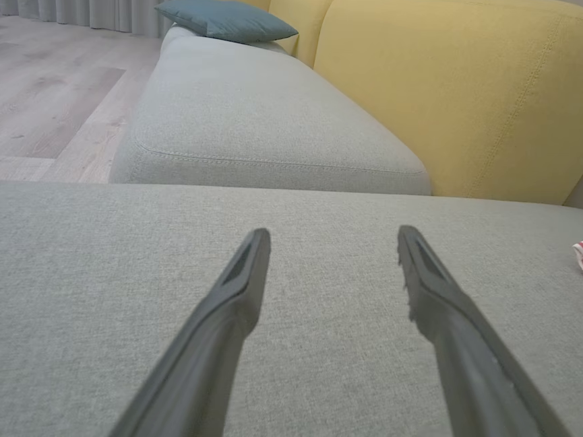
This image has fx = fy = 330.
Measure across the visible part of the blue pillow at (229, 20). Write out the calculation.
True size ≈ 65.2 cm
Edge pixels: (155, 8), (297, 31)
Size in the image = √((297 - 155)² + (31 - 8)²) = 144 px
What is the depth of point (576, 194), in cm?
73.9
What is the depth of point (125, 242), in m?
0.233
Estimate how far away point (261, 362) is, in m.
0.175
